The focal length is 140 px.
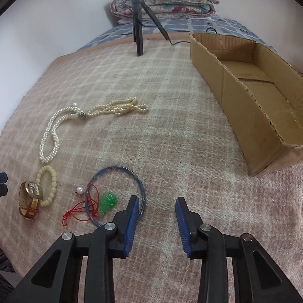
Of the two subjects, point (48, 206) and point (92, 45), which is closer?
point (48, 206)

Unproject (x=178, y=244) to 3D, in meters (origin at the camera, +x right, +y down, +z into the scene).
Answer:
(0.024, 0.083, 0.108)

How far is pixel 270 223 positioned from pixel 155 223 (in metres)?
0.122

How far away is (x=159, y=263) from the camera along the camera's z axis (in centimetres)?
10.1

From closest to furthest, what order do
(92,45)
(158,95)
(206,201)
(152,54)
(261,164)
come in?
(261,164) < (206,201) < (158,95) < (152,54) < (92,45)

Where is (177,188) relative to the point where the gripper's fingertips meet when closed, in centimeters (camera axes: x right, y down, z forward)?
(2.0, -1.0, 0.8)

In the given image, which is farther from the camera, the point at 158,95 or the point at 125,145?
the point at 158,95

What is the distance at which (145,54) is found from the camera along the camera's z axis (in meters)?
0.295

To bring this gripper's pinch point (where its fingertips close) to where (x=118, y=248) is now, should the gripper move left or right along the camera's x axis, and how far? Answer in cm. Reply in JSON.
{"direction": "left", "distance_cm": 2.3}

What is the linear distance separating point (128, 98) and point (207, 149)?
14.1cm

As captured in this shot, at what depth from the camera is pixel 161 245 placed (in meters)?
0.110

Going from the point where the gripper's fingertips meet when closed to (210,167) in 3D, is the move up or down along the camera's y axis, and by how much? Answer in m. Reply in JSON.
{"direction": "up", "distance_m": 0.030}

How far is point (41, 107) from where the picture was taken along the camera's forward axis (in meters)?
0.277

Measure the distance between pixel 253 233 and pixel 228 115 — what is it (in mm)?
134

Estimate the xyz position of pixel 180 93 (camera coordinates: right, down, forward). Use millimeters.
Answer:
(42, -84, 195)

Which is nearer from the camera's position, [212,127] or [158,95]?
[212,127]

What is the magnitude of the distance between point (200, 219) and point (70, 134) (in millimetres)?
208

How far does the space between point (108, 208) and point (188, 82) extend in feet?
0.696

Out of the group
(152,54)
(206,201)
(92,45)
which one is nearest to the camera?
(206,201)

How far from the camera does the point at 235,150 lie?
0.461 ft

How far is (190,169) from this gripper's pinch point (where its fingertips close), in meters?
0.047

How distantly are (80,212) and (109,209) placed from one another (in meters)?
0.039

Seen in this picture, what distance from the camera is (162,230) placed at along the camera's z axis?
0.117 meters

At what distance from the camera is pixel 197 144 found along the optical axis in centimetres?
15.2

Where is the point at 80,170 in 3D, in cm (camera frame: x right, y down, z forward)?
(-9.0, 2.3, 16.3)

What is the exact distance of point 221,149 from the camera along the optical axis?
0.144 meters

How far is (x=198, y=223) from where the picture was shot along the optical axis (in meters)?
0.079
